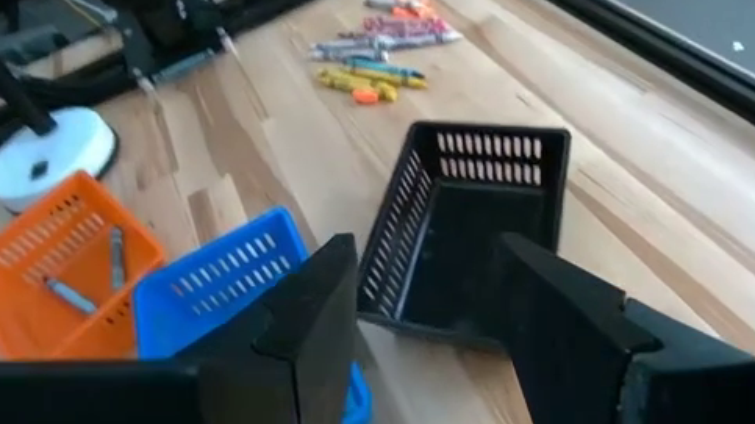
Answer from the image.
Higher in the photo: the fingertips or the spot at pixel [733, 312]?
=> The fingertips
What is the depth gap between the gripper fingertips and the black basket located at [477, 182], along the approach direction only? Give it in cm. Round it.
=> 26 cm
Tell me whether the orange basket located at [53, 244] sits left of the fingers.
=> Yes
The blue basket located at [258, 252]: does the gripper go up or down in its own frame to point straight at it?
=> Down
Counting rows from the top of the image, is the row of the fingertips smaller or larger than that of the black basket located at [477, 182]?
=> Larger
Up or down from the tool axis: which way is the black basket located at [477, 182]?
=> Down
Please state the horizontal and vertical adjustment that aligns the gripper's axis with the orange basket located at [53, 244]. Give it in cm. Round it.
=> Left: 29 cm; down: 16 cm
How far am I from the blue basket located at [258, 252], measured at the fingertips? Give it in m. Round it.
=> 0.27 m
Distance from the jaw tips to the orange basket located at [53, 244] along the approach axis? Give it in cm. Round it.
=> 28 cm
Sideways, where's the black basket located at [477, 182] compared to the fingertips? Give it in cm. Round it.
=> Right: 6 cm
